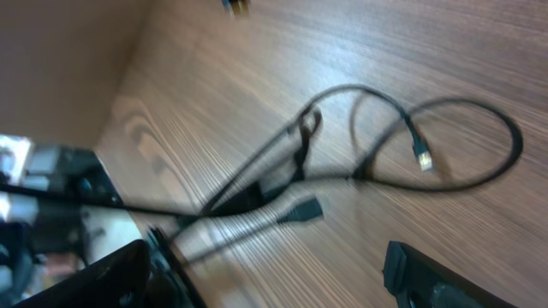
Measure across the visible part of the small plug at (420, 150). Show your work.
True span ≈ 3.7 cm
Endpoints: (417, 140), (428, 170)
Span in the image = √((428 - 417)² + (170 - 140)²) = 32 px
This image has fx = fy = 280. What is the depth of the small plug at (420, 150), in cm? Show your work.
Distance = focal length × true span / span in the image = 280 × 3.7 / 32 = 32.4 cm
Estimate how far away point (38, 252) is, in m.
2.245
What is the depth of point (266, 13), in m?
0.475
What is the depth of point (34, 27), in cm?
58.9
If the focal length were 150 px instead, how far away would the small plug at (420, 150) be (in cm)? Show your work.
Distance = focal length × true span / span in the image = 150 × 3.7 / 32 = 17.3 cm
